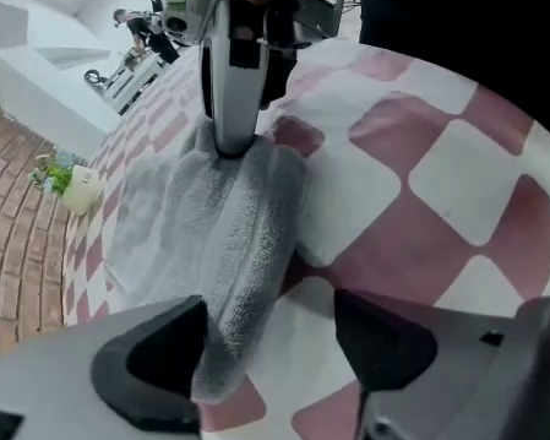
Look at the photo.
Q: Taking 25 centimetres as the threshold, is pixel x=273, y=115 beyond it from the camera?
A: no
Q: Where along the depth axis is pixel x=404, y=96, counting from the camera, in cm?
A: about 13.4 centimetres
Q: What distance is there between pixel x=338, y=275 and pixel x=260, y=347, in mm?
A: about 77 millimetres
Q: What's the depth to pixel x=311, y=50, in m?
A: about 0.207 metres
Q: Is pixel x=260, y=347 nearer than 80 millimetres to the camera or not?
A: no
